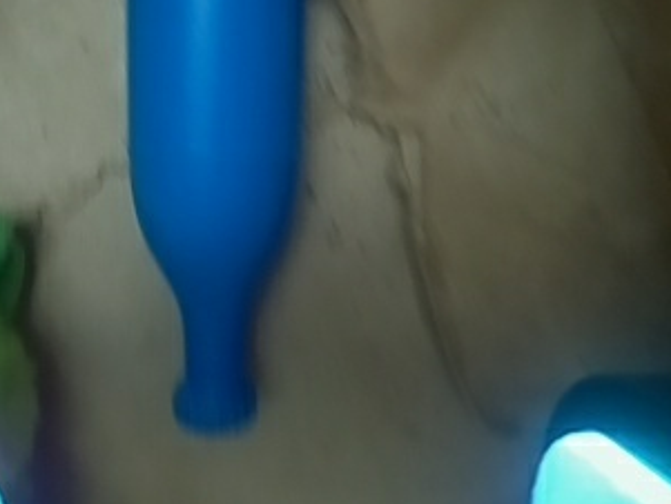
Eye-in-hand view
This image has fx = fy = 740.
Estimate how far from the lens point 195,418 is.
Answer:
15 cm
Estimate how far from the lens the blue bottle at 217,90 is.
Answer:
13 cm
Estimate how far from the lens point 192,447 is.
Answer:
16 cm
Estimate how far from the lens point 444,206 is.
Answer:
16 cm
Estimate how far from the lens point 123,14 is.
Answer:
15 cm
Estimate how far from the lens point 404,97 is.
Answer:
16 cm
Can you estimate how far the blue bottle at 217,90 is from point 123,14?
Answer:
4 cm
